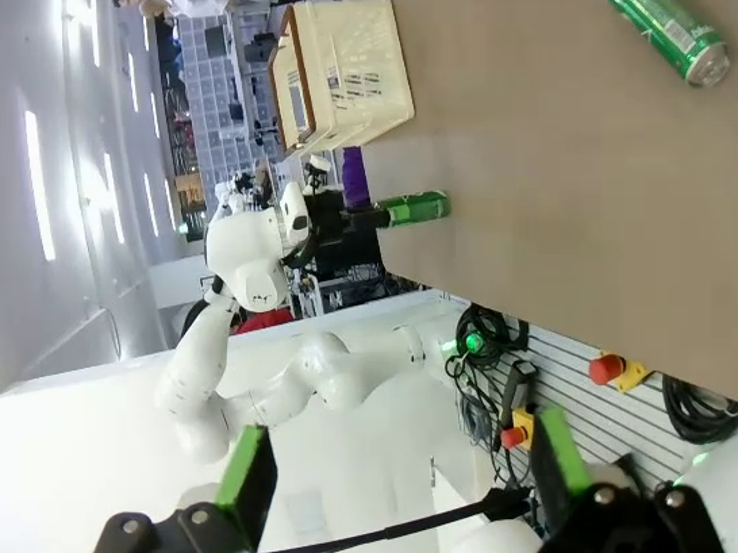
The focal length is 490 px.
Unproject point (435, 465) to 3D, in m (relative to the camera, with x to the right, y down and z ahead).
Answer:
(0.185, 0.523, 1.271)

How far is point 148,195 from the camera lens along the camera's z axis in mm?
6157

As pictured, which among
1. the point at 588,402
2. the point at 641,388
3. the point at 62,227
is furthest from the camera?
the point at 62,227

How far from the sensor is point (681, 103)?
357 mm

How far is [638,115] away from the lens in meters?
0.410

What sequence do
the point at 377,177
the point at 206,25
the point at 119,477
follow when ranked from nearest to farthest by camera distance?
the point at 377,177, the point at 119,477, the point at 206,25

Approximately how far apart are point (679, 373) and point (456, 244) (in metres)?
0.497

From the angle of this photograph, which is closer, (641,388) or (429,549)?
(641,388)

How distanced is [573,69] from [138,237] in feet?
20.599

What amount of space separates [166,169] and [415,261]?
602.6cm

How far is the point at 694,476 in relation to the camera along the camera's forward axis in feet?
1.459

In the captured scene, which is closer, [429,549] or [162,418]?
[162,418]

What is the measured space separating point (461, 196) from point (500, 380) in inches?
18.03

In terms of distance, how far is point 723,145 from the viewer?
32.7 centimetres

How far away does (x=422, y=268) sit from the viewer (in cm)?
103.5

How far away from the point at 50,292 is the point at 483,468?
2.936 m

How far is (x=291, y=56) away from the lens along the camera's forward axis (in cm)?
105.9

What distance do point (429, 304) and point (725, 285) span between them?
1915 mm

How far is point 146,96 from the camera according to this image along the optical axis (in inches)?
235.10

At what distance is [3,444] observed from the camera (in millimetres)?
1713

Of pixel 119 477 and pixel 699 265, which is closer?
pixel 699 265

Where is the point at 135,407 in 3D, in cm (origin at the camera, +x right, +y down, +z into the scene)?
(-100.2, 56.6, 188.3)

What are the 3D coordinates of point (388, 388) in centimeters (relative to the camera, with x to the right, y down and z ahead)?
(9.0, 51.2, 218.3)
